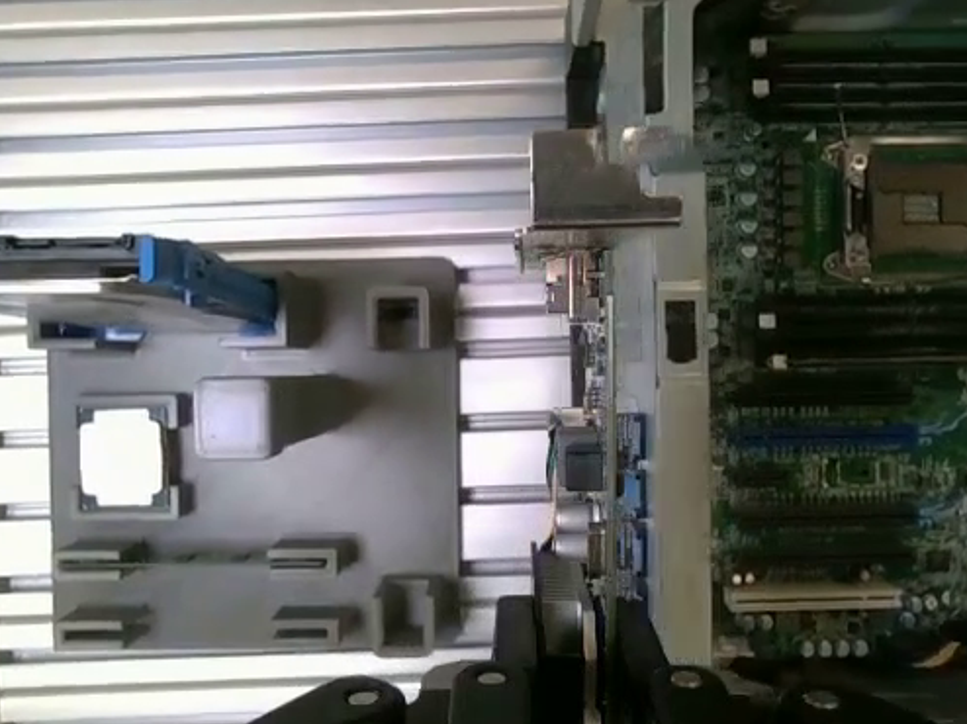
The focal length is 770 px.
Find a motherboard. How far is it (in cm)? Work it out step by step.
Pixel: (926, 198)
Edges: (918, 36), (925, 631)
Size in the image = sqrt((925 - 918)^2 + (631 - 36)^2) = 595 px
Actual size: about 30.2 cm
Depth = focal length * actual size / size in the image = 770 * 30.2 / 595 = 39.1 cm
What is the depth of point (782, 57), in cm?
38.7
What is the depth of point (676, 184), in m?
0.242
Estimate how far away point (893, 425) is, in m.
0.390
